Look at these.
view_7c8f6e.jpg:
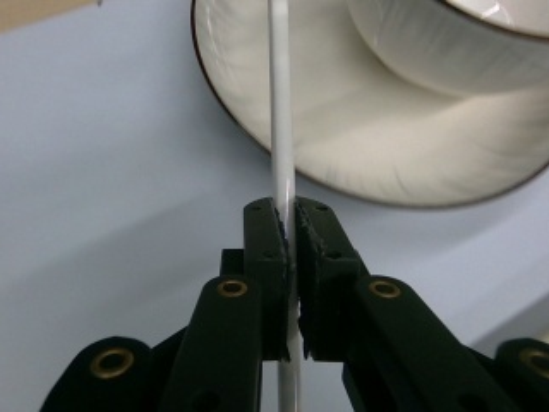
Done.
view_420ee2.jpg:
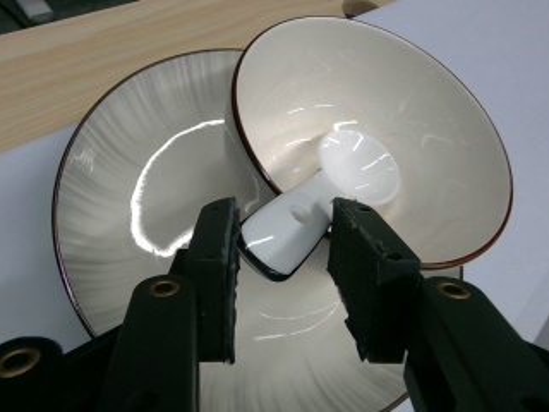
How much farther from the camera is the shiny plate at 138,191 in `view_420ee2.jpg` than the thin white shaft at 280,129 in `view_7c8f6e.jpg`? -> 0.060 m
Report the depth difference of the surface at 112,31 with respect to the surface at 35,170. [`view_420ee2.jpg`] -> 0.083 m
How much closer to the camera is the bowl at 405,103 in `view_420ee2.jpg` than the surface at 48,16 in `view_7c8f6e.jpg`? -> 0.032 m
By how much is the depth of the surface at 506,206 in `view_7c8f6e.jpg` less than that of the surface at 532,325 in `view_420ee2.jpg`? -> 0.029 m
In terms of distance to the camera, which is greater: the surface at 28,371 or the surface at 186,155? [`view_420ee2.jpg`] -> the surface at 186,155
